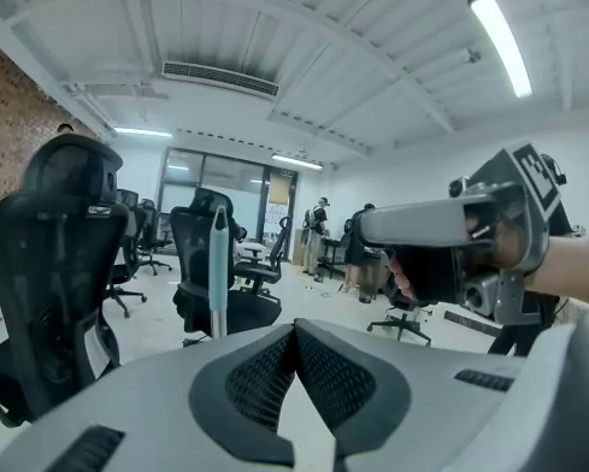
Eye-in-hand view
> How far is the surface at (153, 142) from where the picture was taken? Reply in plain English.
Somewhere near 10.4ft.
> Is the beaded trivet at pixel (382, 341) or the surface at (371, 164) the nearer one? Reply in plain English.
I can't tell, because I don't see any beaded trivet.
> How far into the scene is the surface at (233, 320), counting from the camera? Reply in plain English.
I'd say 2.8ft.
> Find a handle. Give the pixel, then the depth in feet.
(221, 272), 0.7ft
